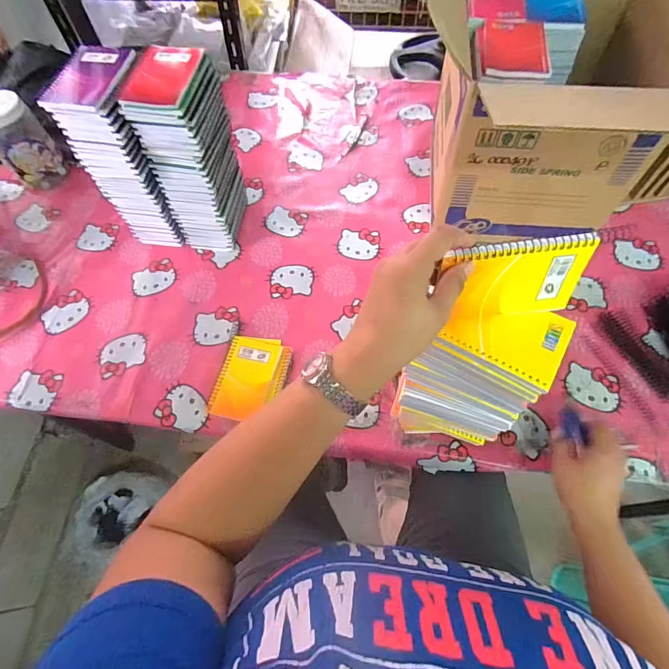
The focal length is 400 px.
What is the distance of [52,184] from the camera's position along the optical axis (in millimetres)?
830

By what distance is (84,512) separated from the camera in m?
1.103

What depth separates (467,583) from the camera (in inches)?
10.78

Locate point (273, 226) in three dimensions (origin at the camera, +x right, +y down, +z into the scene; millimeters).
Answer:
(-120, -213, 778)

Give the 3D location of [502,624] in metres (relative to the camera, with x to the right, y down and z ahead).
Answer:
(0.104, 0.180, 0.246)

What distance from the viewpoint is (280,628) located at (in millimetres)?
231

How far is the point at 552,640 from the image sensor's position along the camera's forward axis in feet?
0.788

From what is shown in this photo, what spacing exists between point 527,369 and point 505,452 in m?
0.260

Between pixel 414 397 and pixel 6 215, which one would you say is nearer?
pixel 414 397

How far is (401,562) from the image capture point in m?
0.286

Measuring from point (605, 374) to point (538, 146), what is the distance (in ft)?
1.181

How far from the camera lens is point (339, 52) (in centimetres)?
148.7

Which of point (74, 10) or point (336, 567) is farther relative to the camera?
point (74, 10)

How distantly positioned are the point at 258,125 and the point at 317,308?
1.679 ft

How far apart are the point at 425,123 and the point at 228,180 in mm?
489

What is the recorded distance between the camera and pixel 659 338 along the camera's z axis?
0.643 meters

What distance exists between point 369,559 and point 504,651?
0.094m

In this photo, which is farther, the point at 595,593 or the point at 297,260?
the point at 297,260

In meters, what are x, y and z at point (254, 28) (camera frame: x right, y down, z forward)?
(-0.244, -0.935, 1.212)

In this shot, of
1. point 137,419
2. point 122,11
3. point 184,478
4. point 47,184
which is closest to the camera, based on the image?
point 184,478

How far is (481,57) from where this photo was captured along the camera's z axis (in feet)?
1.760

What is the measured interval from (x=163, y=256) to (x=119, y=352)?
0.668ft

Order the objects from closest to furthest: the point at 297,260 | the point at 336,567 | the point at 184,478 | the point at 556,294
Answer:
the point at 336,567 < the point at 184,478 < the point at 556,294 < the point at 297,260
